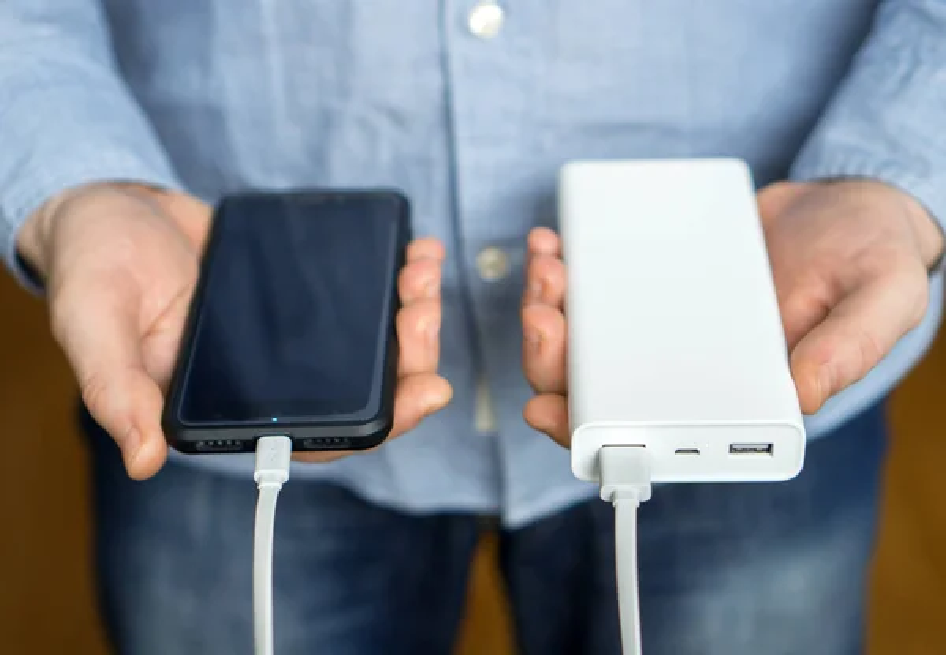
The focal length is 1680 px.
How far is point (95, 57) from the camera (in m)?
0.61
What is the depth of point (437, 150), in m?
0.60
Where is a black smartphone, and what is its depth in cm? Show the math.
Location: (292, 324)
Edges: (229, 450), (358, 191)
Size in the image = √((358 − 229)² + (450 − 191)²) = 289 px
Real size ≈ 9.9 cm
Depth = focal length × real size ÷ size in the image = 1680 × 9.9 ÷ 289 = 57.6 cm
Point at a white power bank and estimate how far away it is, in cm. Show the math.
Location: (675, 321)
Edges: (634, 163), (716, 479)
Size in the image = √((716 − 634)² + (479 − 163)²) = 326 px
Real size ≈ 10.5 cm
Depth = focal length × real size ÷ size in the image = 1680 × 10.5 ÷ 326 = 54.1 cm
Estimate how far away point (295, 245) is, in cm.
61.2
